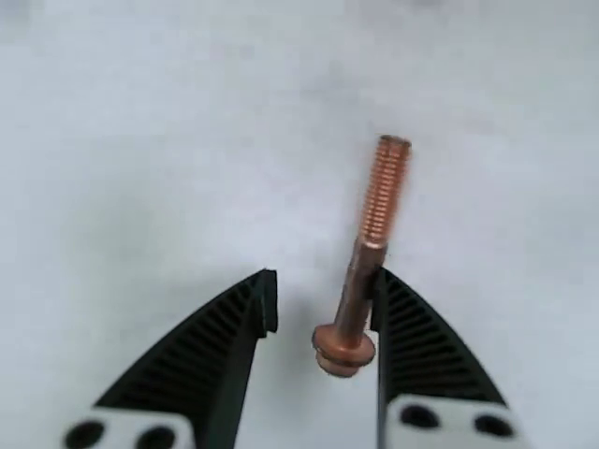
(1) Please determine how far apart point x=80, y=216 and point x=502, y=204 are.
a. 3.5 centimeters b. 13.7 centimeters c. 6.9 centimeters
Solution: b. 13.7 centimeters
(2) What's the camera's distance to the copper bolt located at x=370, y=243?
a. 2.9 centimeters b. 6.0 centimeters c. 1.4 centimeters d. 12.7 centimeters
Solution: d. 12.7 centimeters
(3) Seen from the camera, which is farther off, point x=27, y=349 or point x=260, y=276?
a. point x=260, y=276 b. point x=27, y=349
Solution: b. point x=27, y=349
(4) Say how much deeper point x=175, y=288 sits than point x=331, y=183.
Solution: 2.3 centimeters.
